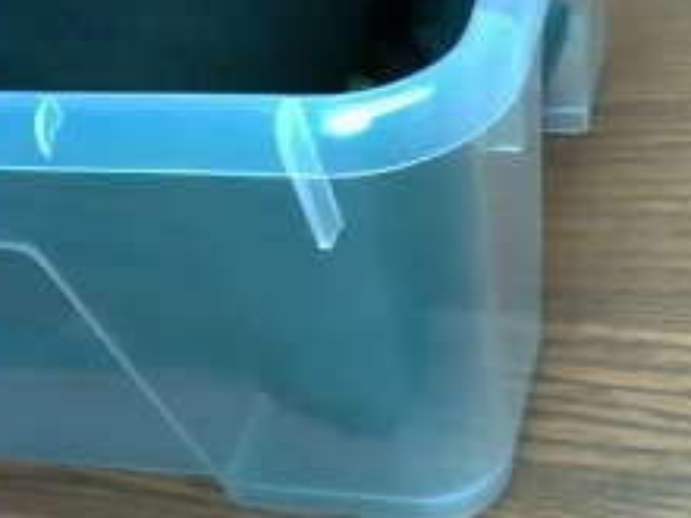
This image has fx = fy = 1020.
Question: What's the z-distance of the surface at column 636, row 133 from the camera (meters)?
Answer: Close to 0.366 meters.

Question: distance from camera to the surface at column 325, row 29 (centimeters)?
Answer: Its depth is about 22.7 centimeters.

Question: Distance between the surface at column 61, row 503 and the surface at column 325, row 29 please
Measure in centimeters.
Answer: Roughly 15.5 centimeters.

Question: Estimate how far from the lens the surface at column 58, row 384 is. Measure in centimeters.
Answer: Somewhere near 25.9 centimeters.

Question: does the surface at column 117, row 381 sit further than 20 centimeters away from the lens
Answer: Yes.

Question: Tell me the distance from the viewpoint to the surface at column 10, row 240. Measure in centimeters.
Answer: 20.8 centimeters, roughly.

